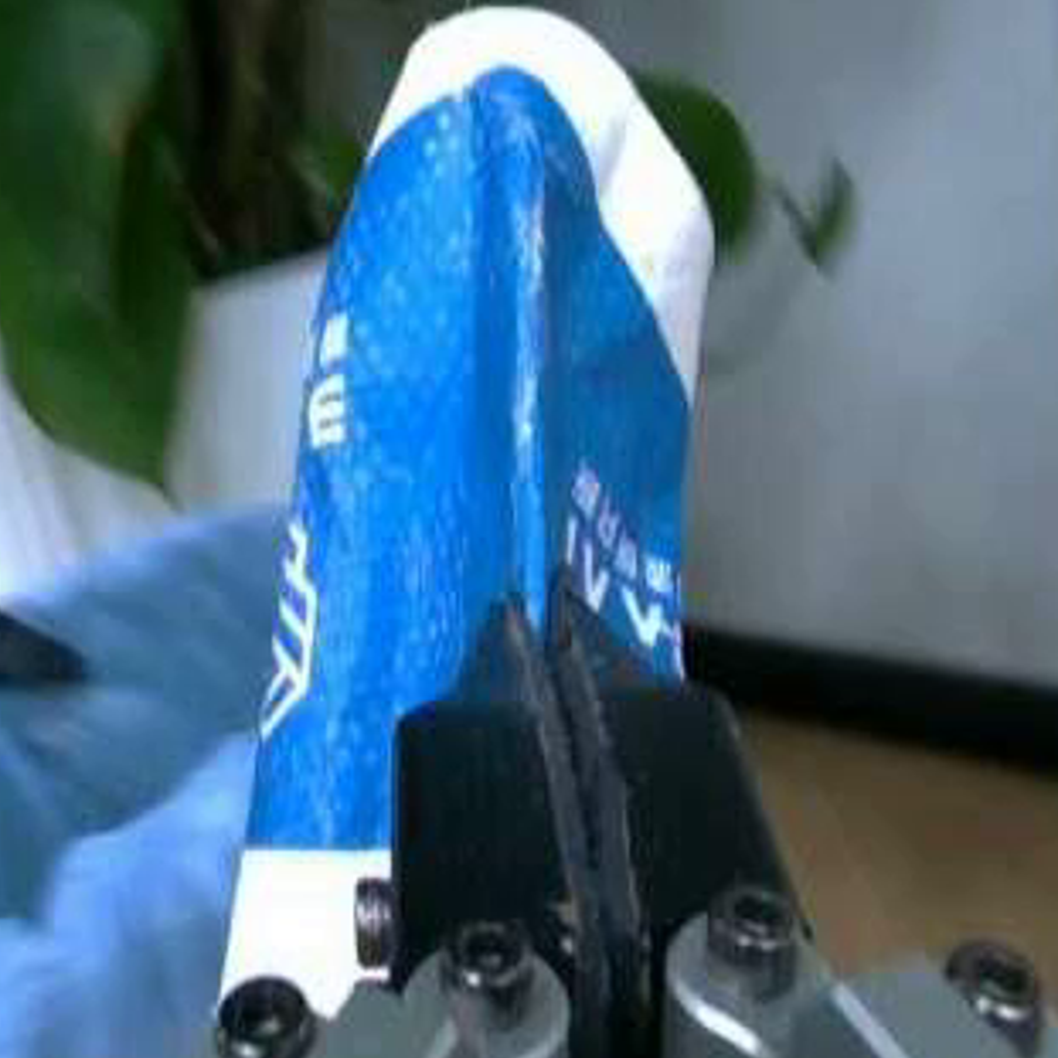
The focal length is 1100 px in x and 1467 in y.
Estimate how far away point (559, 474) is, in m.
0.143
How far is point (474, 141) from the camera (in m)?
0.146
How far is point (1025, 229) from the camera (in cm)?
77.2
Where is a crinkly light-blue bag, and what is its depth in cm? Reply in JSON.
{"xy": [508, 324], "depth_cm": 14.3}
